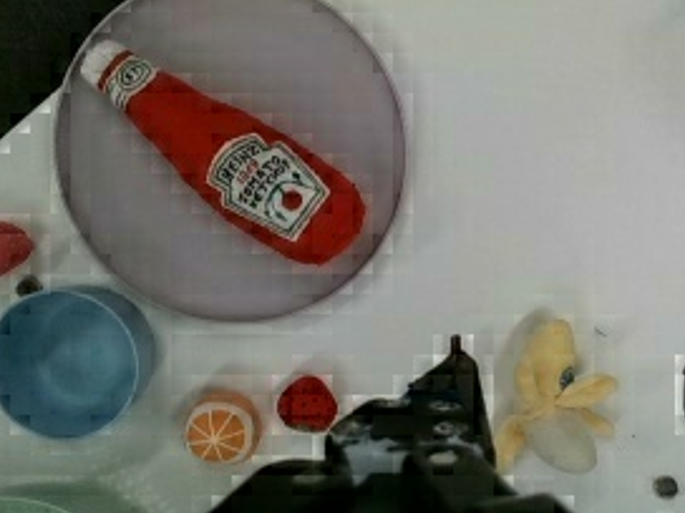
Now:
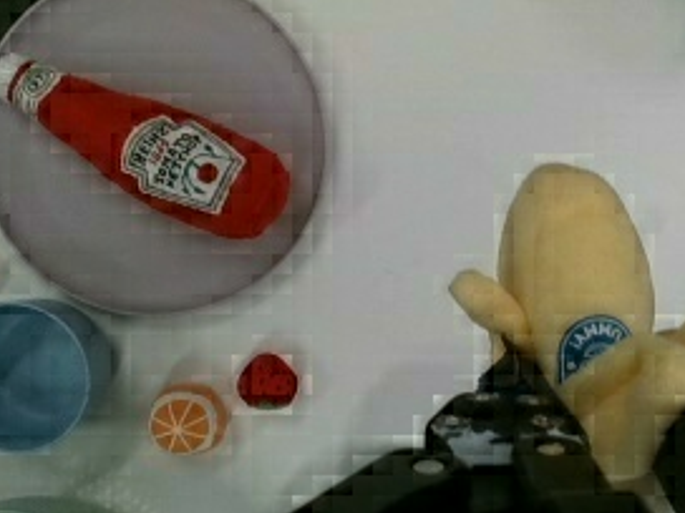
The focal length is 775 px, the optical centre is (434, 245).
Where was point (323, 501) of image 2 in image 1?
on the gripper
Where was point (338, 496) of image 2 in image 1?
on the gripper
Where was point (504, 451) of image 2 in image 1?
on the gripper
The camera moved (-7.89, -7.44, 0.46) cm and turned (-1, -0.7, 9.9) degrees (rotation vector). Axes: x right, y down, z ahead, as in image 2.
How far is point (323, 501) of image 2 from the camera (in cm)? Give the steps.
In image 1: it moves with the camera, so can't triangulate
Depth by eye ≈ 9.9 cm
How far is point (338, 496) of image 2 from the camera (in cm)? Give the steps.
In image 1: it moves with the camera, so can't triangulate
Depth by eye ≈ 10.2 cm
